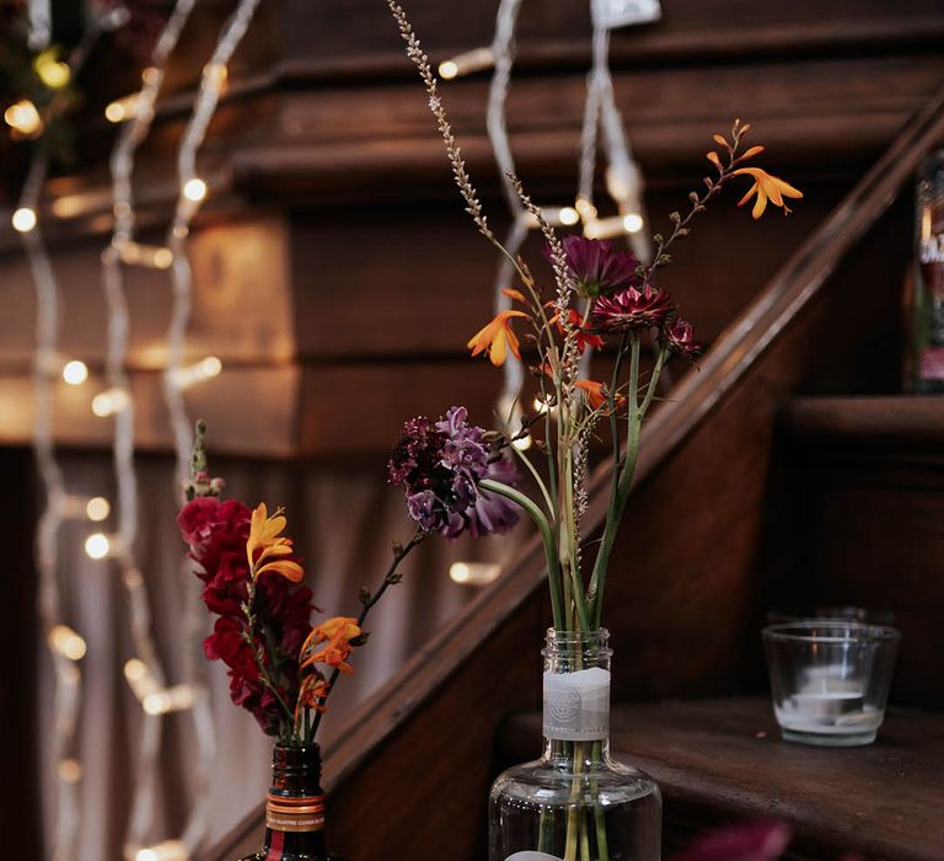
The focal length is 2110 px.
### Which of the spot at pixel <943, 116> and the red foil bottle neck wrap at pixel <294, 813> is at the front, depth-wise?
the red foil bottle neck wrap at pixel <294, 813>

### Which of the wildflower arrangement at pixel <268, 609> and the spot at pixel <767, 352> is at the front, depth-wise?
the wildflower arrangement at pixel <268, 609>

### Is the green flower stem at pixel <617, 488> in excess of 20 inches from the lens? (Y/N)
Y

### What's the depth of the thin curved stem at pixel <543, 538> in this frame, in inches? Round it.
42 inches

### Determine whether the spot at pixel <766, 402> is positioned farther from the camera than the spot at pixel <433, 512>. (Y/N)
Y

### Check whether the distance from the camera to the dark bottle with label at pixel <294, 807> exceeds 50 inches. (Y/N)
N

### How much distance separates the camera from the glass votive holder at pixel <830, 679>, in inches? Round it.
47 inches

